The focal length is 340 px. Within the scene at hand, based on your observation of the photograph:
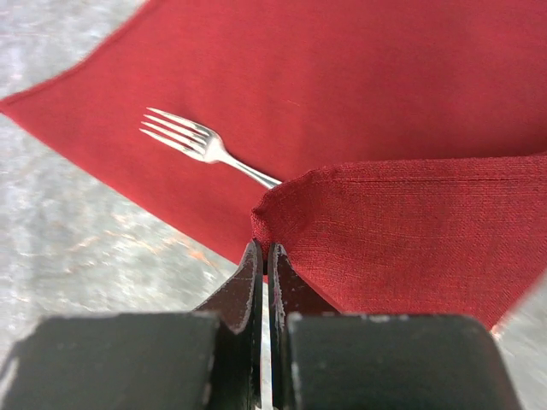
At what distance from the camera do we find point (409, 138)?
19.9 cm

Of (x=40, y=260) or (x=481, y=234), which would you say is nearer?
(x=481, y=234)

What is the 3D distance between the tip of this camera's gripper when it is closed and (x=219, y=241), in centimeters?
11.8

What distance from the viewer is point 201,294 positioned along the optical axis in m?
0.279

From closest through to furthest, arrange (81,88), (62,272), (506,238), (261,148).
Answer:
(506,238) < (261,148) < (81,88) < (62,272)

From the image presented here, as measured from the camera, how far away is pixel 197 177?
0.889 feet

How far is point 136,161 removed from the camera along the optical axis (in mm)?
301

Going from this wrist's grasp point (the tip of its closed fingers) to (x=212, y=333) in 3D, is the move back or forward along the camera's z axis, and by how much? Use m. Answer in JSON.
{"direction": "back", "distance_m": 0.114}

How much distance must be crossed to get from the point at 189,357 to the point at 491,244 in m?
0.188

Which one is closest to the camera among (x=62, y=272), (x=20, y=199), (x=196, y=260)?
(x=196, y=260)

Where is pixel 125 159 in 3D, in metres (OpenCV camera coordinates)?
(-0.135, -0.043, 0.307)

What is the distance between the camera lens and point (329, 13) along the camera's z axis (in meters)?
0.223

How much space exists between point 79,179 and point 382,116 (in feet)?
1.012

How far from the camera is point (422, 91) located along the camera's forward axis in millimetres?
196

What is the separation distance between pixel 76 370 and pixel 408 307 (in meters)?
0.197

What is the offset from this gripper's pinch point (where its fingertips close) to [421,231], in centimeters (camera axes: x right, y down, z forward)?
(8.5, -0.7, 3.6)

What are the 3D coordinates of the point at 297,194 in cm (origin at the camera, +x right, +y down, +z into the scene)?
(1.5, -0.7, 19.7)

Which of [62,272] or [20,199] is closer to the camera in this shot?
[62,272]

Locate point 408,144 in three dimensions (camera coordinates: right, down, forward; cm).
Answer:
(8.2, -3.7, 20.0)

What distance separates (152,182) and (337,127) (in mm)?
166

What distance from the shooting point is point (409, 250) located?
0.190 m

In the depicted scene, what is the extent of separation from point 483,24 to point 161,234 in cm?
27.6

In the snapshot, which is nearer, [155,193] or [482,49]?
[482,49]

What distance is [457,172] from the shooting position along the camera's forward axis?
0.174 metres

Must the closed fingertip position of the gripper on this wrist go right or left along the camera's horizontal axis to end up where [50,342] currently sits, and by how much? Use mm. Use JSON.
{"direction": "left", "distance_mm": 20}

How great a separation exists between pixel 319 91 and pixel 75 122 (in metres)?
0.260

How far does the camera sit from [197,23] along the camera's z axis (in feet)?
0.896
